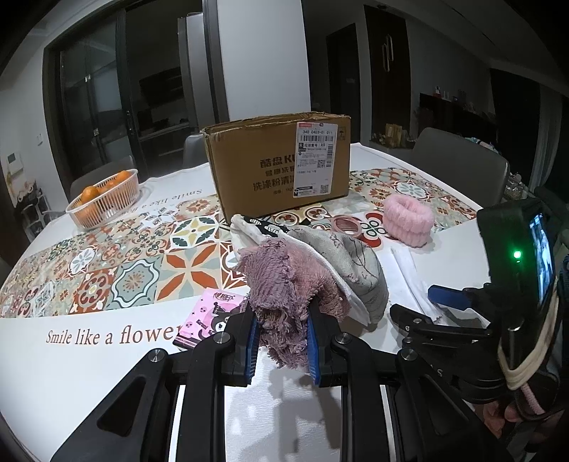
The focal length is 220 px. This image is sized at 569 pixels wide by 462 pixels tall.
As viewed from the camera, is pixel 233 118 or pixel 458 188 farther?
pixel 233 118

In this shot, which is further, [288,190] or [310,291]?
[288,190]

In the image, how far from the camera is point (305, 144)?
1.012ft

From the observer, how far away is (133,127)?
1169 mm

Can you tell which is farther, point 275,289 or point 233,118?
point 233,118

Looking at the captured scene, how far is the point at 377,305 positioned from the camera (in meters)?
0.138

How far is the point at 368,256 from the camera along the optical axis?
13.3 cm

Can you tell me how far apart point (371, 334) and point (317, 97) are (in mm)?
3862

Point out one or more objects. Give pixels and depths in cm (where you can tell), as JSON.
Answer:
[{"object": "patterned runner", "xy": [106, 263], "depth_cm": 29.3}, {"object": "fuzzy mauve cloth", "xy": [281, 284], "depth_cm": 10.0}, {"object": "white table", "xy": [89, 370]}, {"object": "grey printed fabric roll", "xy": [352, 263], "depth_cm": 12.3}, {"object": "pink tissue pack", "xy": [209, 316], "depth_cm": 17.8}]

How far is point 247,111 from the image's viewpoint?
1.283 metres

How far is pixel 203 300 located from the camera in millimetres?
194

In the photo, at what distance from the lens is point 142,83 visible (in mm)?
2224

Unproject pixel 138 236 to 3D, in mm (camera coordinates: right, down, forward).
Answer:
(-273, -10, 353)

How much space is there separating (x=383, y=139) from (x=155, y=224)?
257.7cm

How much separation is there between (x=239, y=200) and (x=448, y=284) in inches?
12.37

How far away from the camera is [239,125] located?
38.1cm

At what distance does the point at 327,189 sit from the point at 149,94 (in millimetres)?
3712

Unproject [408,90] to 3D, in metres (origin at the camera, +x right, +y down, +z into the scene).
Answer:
(1.653, -1.977, 1.976)
